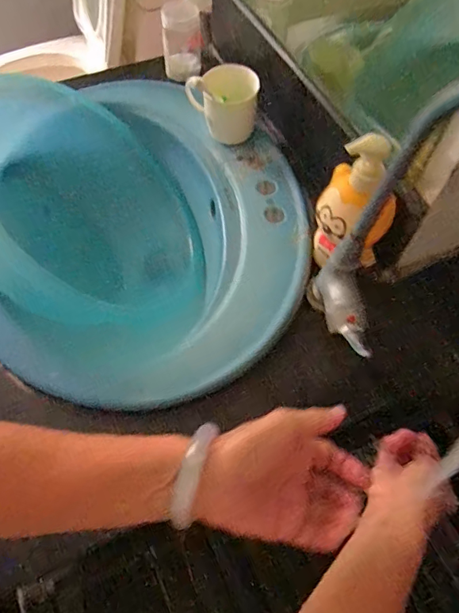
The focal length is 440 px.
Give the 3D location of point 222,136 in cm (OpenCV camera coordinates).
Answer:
(-0.9, -24.1, 62.5)

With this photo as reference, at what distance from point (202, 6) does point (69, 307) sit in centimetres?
54.7

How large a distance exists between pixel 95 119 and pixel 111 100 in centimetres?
3.8

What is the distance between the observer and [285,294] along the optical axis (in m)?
0.52

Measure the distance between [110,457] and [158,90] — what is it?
0.57 m

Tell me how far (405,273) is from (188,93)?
39.0 centimetres

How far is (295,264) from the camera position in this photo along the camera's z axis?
54.2cm

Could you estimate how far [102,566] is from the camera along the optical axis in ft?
1.41

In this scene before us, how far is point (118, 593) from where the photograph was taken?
429 mm

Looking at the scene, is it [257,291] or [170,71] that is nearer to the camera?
[257,291]

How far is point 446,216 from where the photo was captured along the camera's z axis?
21.64 inches

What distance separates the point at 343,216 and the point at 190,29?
17.65 inches

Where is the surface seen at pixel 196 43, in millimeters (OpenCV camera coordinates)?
(-54, -429, 719)

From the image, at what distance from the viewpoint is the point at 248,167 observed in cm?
62.5

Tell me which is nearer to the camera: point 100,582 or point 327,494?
point 327,494

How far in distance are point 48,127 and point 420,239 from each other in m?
0.54

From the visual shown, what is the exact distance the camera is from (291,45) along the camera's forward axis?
0.79m

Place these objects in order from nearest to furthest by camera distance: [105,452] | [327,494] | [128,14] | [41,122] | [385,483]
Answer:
[105,452] < [327,494] < [385,483] < [41,122] < [128,14]

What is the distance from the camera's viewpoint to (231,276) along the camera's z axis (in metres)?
0.54

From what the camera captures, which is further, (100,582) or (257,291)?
(257,291)

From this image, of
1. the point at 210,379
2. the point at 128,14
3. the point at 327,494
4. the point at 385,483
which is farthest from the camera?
the point at 128,14

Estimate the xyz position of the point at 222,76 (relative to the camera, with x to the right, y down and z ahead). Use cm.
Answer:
(-0.9, -30.3, 58.1)

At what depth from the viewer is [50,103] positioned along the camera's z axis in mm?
625
